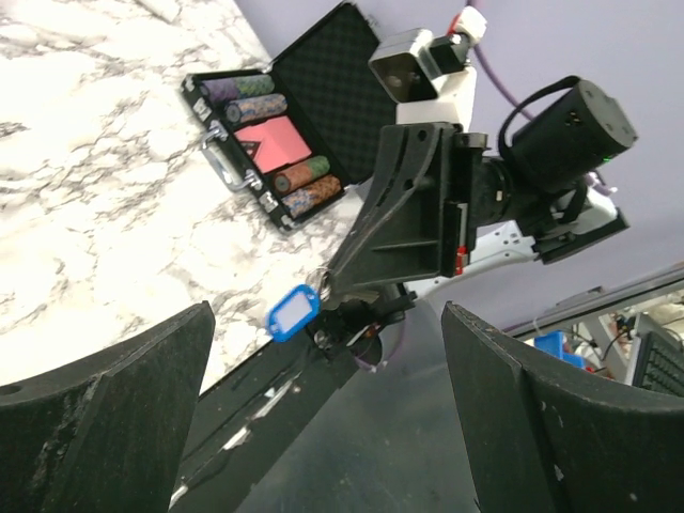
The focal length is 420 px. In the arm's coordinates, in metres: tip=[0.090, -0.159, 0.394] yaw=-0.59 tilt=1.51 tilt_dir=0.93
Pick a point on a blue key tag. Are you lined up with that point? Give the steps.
Blue key tag: at (300, 305)
Spot straight below the gripper: (56, 459)
Gap right in the image: about 0.045 m
Gap up in the image: about 0.054 m
Image right, in the arm's axes = (cos(yaw), sin(yaw)) = (cos(-0.59), sin(-0.59)) = (0.831, -0.556)
Image up, in the arm's axes = (-sin(yaw), cos(yaw)) = (0.556, 0.831)
Move = gap right * image right + gap up * image up = 0.045 * (0.831, -0.556) + 0.054 * (0.556, 0.831) = (0.067, 0.020) m
New position = tip + move = (0.090, -0.159) + (0.067, 0.020) = (0.157, -0.139) m
Length of the move = sqrt(0.067^2 + 0.020^2) = 0.070 m
Lined up (within 0.02 m)? 0.070 >= 0.02, so no
